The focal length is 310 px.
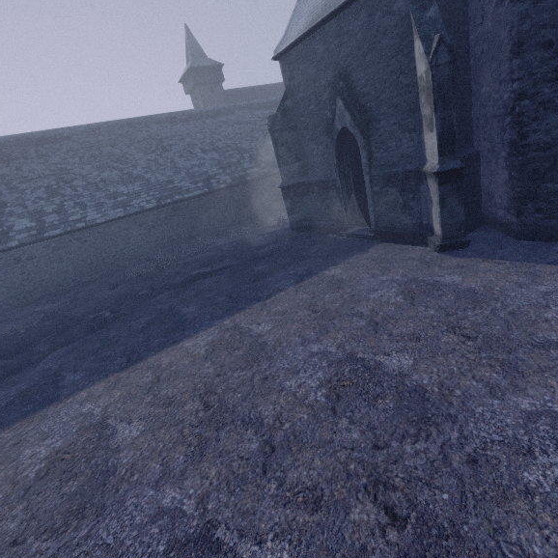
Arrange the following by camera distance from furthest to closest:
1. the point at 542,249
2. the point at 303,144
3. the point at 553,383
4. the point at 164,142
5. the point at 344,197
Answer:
1. the point at 164,142
2. the point at 303,144
3. the point at 344,197
4. the point at 542,249
5. the point at 553,383

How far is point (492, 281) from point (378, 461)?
17.0 feet

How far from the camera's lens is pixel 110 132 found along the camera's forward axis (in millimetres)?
21636

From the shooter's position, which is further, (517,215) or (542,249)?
(517,215)

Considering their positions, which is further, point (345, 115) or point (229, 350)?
point (345, 115)

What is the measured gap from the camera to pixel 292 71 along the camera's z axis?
12.3m

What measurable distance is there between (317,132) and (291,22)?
430 centimetres

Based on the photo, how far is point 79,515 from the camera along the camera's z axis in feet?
13.8

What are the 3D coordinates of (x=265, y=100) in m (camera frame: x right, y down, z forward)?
(-1.15, -16.19, 27.49)

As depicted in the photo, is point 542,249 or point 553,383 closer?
point 553,383

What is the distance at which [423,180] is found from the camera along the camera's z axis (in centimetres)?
921

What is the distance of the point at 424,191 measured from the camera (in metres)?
9.34

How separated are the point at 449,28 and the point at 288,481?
37.3 feet

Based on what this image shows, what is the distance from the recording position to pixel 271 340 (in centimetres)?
692

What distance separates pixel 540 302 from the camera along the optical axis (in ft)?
18.7

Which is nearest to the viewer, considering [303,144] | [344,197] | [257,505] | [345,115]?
[257,505]

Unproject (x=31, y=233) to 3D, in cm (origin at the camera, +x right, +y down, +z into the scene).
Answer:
(-1279, -240, 1626)

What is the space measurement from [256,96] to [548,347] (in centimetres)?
4269

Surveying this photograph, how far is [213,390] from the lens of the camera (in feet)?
19.1

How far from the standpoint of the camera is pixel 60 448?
18.0 feet

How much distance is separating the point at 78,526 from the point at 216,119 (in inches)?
1044

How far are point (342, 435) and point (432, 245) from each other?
275 inches

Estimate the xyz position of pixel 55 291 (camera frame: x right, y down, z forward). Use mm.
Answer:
(-12076, 622, 17094)
